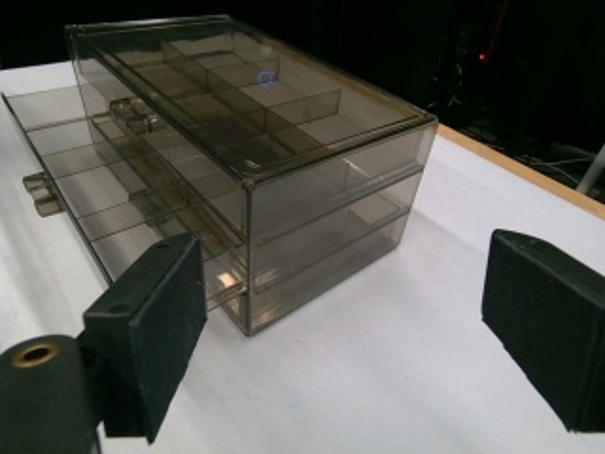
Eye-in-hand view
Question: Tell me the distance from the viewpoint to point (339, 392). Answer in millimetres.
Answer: 211 mm

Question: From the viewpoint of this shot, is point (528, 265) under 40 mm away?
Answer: No

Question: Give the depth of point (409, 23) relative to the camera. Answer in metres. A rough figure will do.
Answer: 1.56 m

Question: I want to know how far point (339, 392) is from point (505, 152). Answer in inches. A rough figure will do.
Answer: 71 in

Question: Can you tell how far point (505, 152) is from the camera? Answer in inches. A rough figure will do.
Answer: 68 in

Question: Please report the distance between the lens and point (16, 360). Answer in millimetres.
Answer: 60 mm

